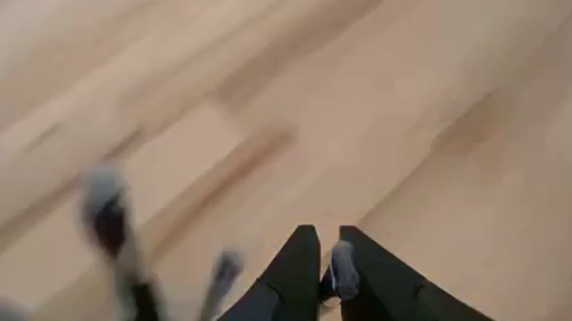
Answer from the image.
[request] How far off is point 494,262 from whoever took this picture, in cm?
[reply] approx. 28.8 centimeters
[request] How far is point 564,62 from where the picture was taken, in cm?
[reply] approx. 36.0 centimeters
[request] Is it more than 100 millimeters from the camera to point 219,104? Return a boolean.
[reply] true
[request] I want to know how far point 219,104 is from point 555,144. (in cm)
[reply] approx. 25.4 centimeters
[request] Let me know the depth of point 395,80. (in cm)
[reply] approx. 33.8 centimeters
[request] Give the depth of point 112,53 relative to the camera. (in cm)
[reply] approx. 32.6 centimeters
